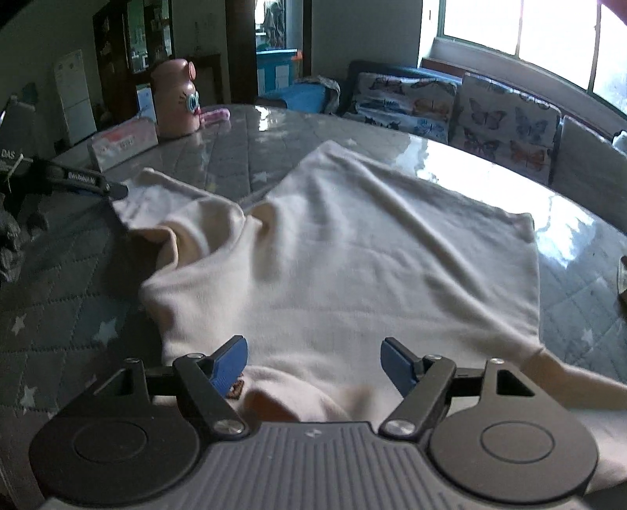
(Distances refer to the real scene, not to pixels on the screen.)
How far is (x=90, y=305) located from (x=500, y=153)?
5.663 ft

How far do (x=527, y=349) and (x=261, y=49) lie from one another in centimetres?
398.1

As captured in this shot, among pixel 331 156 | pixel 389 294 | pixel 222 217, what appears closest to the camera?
pixel 389 294

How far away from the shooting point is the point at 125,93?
2.822 metres

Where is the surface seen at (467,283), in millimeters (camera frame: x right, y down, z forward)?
(127, 10, 217)

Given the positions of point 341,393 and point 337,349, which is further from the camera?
point 337,349

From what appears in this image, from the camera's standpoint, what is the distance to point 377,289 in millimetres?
212

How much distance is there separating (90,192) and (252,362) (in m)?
0.246

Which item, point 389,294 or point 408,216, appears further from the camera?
point 408,216

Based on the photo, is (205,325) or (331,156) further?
(331,156)

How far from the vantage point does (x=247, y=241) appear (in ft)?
0.786

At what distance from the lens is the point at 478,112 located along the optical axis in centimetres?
124.3

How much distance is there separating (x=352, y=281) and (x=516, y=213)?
24.9 cm

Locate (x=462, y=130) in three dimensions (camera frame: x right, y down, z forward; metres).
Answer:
(0.821, -0.779, 1.329)

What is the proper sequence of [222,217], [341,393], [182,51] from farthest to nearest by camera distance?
[182,51]
[222,217]
[341,393]

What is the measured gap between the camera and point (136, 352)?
166 mm

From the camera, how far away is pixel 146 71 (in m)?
2.236

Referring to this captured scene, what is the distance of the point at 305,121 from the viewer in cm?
50.5

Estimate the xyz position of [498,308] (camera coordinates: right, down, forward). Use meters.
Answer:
(0.147, 0.030, 0.197)

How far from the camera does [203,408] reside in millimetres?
61

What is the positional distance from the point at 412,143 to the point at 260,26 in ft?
12.391

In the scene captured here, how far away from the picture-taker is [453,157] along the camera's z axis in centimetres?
40.7

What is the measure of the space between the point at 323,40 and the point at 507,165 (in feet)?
4.882
